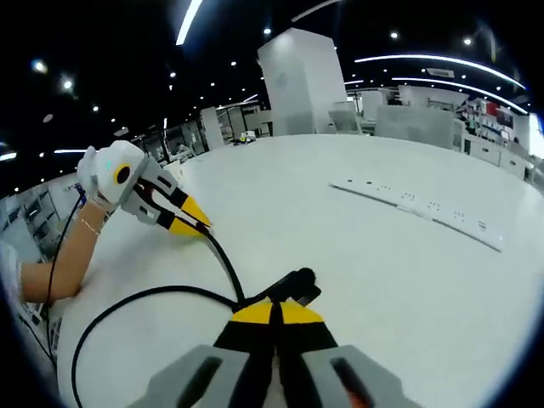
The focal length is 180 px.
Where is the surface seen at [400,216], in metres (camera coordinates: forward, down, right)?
(0.178, -0.001, 0.153)

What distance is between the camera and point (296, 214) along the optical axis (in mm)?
232

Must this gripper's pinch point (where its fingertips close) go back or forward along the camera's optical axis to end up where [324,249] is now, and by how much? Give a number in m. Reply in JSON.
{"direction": "forward", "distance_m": 0.038}

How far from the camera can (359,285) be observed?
0.397 feet

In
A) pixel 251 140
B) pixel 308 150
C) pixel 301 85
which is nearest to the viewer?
pixel 308 150

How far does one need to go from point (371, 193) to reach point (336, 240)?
11.4 centimetres

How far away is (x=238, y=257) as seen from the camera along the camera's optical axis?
0.598ft

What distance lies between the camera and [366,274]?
0.418 ft

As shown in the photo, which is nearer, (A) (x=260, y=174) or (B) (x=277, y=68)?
(A) (x=260, y=174)

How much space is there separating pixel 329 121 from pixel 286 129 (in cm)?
78.1

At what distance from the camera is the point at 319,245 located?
0.565 ft

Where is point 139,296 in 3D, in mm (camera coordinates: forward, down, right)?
(145, 90, -152)

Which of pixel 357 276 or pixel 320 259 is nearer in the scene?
pixel 357 276

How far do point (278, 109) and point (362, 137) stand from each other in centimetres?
263.4

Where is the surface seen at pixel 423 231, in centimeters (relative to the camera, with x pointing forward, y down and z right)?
(14.5, 1.6, 16.3)

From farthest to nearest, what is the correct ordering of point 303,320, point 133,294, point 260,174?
point 260,174, point 133,294, point 303,320

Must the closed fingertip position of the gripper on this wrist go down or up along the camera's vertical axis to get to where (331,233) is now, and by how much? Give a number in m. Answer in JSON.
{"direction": "up", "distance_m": 0.038}

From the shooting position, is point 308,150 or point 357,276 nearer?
point 357,276

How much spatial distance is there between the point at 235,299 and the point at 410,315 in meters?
0.137

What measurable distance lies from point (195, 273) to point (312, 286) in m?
0.121

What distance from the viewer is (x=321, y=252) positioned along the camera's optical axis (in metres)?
0.164

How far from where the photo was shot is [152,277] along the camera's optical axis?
174mm

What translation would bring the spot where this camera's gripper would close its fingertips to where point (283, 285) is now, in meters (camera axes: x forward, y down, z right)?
(0.008, -0.001, -0.004)

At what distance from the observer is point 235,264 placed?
0.567 feet

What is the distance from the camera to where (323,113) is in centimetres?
238.7

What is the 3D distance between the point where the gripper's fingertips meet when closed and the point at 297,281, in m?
0.011

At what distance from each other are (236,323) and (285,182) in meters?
0.296
